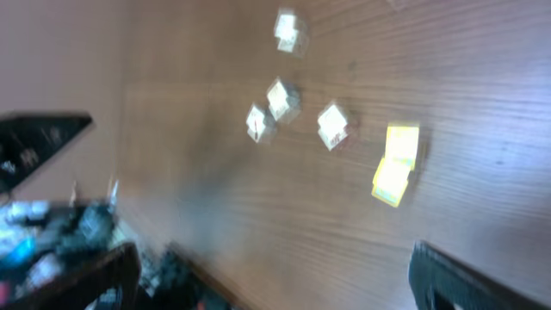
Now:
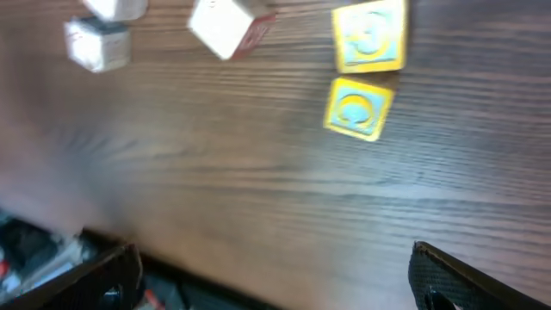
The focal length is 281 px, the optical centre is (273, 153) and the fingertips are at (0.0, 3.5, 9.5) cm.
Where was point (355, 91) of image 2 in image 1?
[390, 174]
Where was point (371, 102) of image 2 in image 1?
[397, 184]
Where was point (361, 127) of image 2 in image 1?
[390, 195]
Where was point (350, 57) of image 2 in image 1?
[391, 155]
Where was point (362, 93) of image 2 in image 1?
[394, 178]
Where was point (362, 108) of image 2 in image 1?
[392, 184]
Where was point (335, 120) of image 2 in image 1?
[377, 192]
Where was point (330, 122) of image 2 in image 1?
[374, 192]
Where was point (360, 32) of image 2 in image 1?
[397, 143]
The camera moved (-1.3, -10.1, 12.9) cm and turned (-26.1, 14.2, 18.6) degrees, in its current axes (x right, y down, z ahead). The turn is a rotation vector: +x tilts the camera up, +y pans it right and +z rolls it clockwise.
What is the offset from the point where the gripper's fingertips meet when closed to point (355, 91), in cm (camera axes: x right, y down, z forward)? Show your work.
In image 1: (390, 174)
Lens distortion: small
With the camera's turn undone = (390, 174) rotated by (26.1, -14.2, -18.6) degrees = (301, 16)
Disparity in y = 16 − 91 = -75 px
Pixels from centre = 16 − 153 = -137 px
Depth = (focal length × move down − pixels from centre × move ahead) ÷ disparity = (281 × (-10.1) − (-137) × 12.9) ÷ (-75) = (-2838.1 − (-1767.3)) ÷ (-75) = -1070.8 ÷ (-75) = 14.3 cm
Right of the camera = (x − centre x) × depth ÷ focal length = (355 − 273) × 14.3 ÷ 281 = 4.2 cm
Down from the camera = (y − centre y) × depth ÷ focal length = (91 − 153) × 14.3 ÷ 281 = -3.2 cm
Offset = (right, down, depth) − fingertips = (4.2, -3.2, 14.3) − (0.0, 3.5, 9.5) = (4.2, -6.7, 4.8) cm
Would closing now pinch that exact spot? no
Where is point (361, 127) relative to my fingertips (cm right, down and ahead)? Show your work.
In image 1: (390, 195)
Lens distortion: small
With the camera's turn undone = (390, 195) rotated by (26.1, -14.2, -18.6) degrees = (305, 38)
Disparity in y = 38 − 127 = -89 px
Pixels from centre = 38 − 153 = -115 px
Depth = (focal length × move down − pixels from centre × move ahead) ÷ disparity = (281 × (-10.1) − (-115) × 12.9) ÷ (-89) = (-2838.1 − (-1483.5)) ÷ (-89) = -1354.6 ÷ (-89) = 15.2 cm
Right of the camera = (x − centre x) × depth ÷ focal length = (361 − 273) × 15.2 ÷ 281 = 4.8 cm
Down from the camera = (y − centre y) × depth ÷ focal length = (127 − 153) × 15.2 ÷ 281 = -1.4 cm
Offset = (right, down, depth) − fingertips = (4.8, -1.4, 15.2) − (0.0, 3.5, 9.5) = (4.8, -4.9, 5.7) cm
Would closing now pinch that exact spot? no
